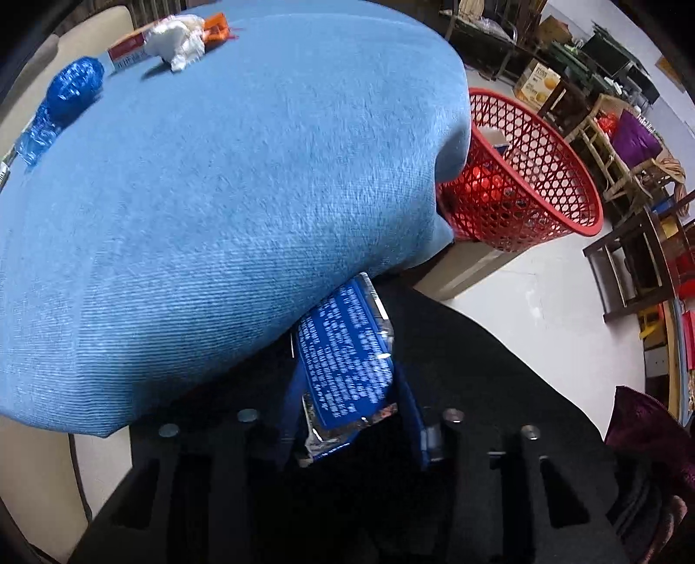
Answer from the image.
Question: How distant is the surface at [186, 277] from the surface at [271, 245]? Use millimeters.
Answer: Around 31 mm

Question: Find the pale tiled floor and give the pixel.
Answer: [552, 313]

